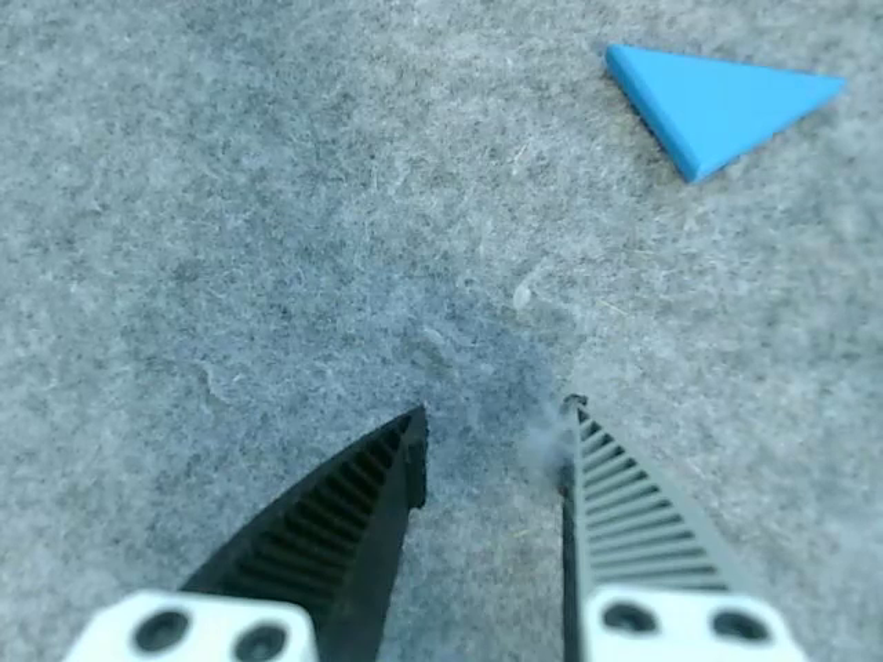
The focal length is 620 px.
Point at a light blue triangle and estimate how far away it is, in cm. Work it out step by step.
Pixel: (718, 104)
Edge pixels: (707, 175), (725, 61)
Apparent size = sqrt((725 - 707)**2 + (175 - 61)**2) = 115 px
True size ~ 2.4 cm
Distance = focal length * true size / apparent size = 620 * 2.4 / 115 = 12.9 cm
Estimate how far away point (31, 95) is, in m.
0.16
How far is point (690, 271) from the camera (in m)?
0.13
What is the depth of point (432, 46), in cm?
14.6
